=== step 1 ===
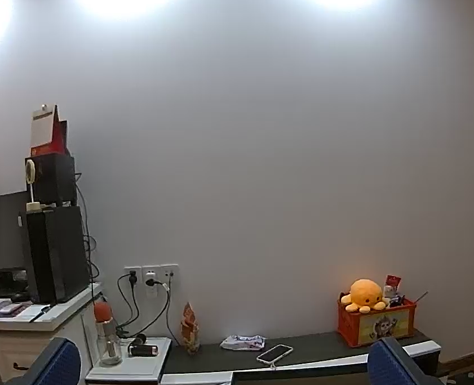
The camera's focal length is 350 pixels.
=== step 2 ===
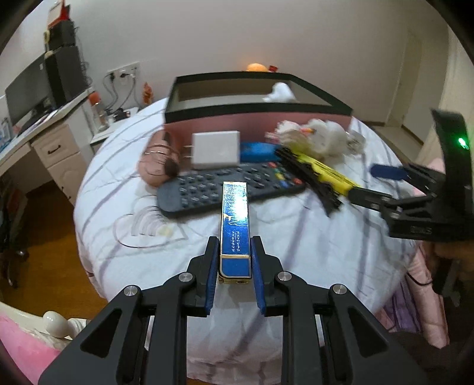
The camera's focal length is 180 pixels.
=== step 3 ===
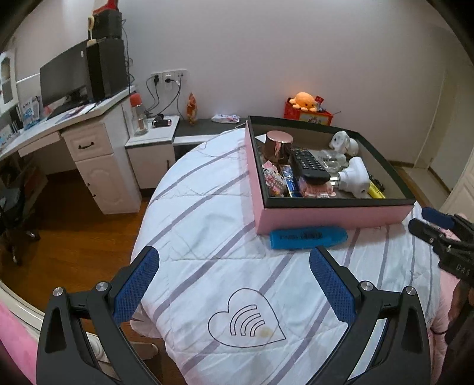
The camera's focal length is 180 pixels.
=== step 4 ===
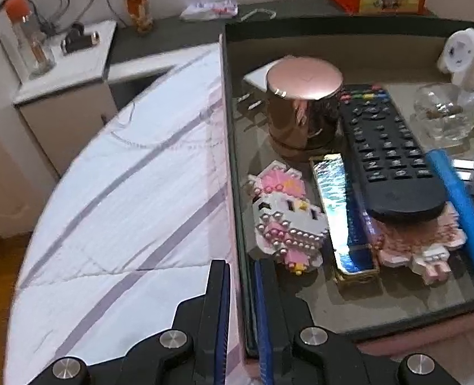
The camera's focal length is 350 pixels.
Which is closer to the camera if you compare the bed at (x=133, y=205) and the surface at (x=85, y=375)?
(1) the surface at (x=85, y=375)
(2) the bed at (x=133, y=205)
(1)
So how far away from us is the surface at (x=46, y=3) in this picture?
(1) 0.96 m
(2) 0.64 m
(1)
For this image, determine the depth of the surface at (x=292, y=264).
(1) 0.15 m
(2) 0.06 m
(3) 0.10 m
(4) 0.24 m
(1)
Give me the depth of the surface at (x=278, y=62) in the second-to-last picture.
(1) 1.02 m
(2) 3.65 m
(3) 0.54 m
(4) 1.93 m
(1)
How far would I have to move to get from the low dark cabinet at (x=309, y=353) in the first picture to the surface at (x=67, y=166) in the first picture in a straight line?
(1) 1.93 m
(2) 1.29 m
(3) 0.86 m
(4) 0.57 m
(2)
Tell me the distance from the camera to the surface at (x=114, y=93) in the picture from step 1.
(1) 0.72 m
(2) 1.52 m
(2)
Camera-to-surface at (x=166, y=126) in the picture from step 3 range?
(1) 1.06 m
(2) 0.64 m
(1)
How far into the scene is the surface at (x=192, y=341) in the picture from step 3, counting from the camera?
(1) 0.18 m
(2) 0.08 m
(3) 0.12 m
(3)
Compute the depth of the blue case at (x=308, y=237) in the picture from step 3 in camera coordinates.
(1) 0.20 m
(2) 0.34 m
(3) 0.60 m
(1)
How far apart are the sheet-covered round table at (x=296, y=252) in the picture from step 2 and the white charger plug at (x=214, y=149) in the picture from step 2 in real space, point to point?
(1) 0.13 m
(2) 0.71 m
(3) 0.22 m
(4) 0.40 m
(1)
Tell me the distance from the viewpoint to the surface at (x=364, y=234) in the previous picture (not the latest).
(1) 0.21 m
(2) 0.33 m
(1)
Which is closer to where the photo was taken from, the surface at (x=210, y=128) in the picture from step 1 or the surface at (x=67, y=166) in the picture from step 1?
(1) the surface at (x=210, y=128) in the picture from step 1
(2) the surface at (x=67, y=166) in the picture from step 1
(2)
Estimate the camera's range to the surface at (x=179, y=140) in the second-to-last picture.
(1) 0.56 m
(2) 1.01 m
(2)
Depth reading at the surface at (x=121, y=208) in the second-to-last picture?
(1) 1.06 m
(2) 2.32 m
(1)
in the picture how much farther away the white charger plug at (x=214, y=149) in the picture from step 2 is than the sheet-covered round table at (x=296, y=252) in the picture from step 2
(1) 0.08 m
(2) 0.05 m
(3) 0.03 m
(2)
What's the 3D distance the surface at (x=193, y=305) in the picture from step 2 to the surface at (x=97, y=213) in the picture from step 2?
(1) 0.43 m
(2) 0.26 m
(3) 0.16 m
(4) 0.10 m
(3)
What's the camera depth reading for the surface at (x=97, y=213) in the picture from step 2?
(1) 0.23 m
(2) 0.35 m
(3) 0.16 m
(3)
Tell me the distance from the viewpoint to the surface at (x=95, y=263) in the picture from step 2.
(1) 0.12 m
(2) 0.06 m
(1)
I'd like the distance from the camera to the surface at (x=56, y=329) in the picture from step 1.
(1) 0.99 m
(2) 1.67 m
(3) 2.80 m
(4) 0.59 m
(1)
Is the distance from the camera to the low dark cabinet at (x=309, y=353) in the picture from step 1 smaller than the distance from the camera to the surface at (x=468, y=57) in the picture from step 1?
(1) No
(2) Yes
(2)
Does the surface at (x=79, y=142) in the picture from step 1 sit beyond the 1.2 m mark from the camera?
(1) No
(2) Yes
(2)
